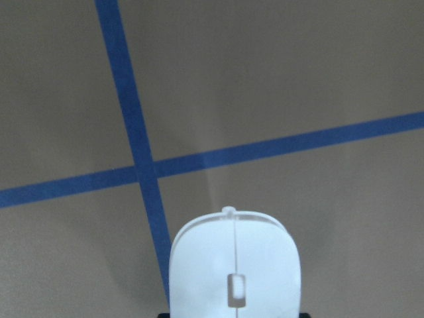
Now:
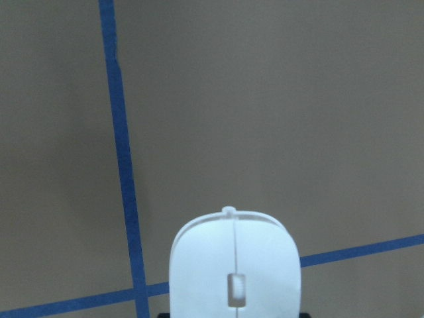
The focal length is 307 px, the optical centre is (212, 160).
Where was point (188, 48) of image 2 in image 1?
out of view
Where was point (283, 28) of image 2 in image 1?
out of view
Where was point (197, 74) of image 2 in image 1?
out of view
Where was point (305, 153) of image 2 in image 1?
out of view
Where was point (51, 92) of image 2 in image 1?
out of view
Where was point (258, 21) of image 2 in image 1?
out of view
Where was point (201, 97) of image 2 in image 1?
out of view
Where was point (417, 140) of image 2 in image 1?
out of view
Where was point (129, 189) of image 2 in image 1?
[115, 29]
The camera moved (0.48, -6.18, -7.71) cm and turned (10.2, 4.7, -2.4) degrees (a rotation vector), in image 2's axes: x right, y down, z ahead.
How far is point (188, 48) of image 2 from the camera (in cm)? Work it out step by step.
Match in image 1: out of view, so can't triangulate
Estimated depth ~ 23.0 cm
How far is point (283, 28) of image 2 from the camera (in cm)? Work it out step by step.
Match in image 1: out of view, so can't triangulate
Estimated depth ~ 24.3 cm
